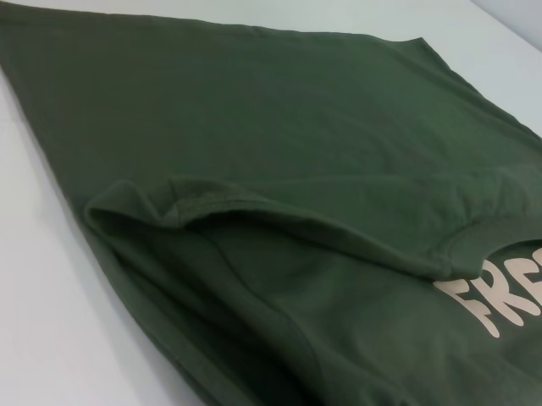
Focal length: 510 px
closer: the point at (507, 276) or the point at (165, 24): the point at (507, 276)
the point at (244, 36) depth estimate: 0.485 m
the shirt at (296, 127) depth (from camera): 0.392 m
